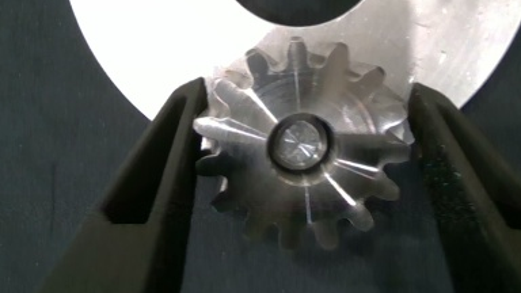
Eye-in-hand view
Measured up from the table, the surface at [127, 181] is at 5.7 cm.
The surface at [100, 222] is 6.6 cm above the table.
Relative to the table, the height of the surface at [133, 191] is 5.6 cm.
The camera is 13.8 cm above the table.
